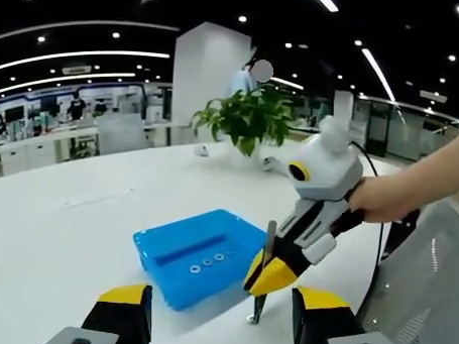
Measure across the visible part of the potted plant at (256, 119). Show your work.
Actual span ≈ 32.7 cm
Edge pixels: (212, 134), (291, 109)
Span in the image = √((291 − 212)² + (134 − 109)²) = 83 px
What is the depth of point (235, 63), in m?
2.985
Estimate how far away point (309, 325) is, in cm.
6.7
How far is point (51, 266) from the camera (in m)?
0.241
